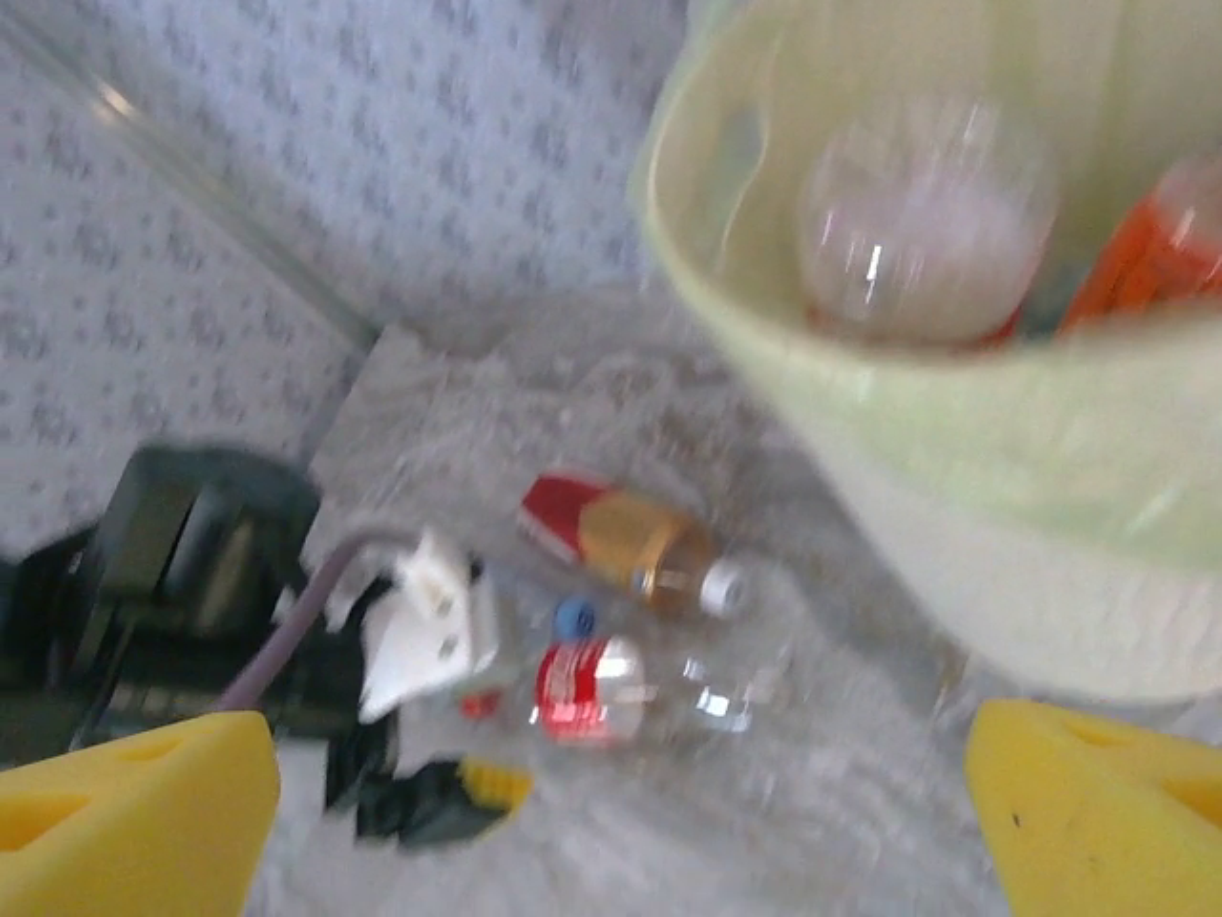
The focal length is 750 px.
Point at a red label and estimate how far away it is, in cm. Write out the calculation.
Pixel: (566, 686)
Edge pixels: (569, 643), (573, 741)
Size in pixels = √((573 − 569)² + (741 − 643)²) = 98 px
Actual size ≈ 5.9 cm
Depth = focal length × actual size / size in pixels = 750 × 5.9 / 98 = 45.2 cm
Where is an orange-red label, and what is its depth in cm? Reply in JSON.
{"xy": [1148, 268], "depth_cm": 19.9}
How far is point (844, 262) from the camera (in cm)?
20.1
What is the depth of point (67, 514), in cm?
72.4
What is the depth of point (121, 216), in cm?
76.1
